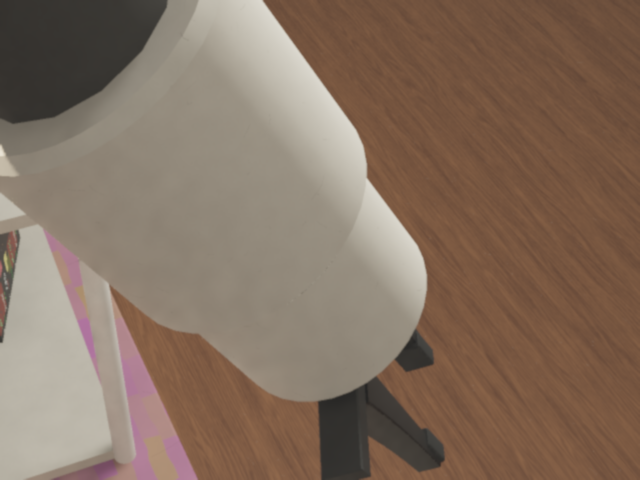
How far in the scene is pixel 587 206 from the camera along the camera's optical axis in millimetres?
2450

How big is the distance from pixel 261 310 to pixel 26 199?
0.212 ft

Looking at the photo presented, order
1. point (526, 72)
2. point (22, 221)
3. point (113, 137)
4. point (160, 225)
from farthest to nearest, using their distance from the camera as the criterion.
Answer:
point (526, 72), point (22, 221), point (160, 225), point (113, 137)

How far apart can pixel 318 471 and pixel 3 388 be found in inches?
44.73

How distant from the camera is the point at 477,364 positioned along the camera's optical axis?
83.66 inches

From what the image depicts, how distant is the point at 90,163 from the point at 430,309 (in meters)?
2.015

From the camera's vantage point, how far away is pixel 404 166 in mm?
2538

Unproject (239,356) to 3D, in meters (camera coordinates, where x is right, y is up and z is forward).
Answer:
(-0.022, -0.032, 0.312)

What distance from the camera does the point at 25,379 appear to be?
0.879 metres

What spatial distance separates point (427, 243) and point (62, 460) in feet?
5.231

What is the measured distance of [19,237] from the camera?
988mm

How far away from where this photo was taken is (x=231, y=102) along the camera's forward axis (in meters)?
0.242

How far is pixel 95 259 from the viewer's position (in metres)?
0.266

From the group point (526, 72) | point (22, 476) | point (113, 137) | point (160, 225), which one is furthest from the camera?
point (526, 72)

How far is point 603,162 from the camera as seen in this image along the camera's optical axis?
2559 mm

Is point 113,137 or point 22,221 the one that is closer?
point 113,137

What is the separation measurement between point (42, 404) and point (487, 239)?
161.3cm

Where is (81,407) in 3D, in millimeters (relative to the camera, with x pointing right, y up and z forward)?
(-180, -126, 860)

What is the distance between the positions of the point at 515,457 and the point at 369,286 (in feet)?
5.709

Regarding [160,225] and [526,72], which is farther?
[526,72]

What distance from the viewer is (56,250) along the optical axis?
0.997 metres

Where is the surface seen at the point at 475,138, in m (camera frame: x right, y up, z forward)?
(0.356, 0.232, 2.614)

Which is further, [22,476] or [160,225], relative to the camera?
[22,476]
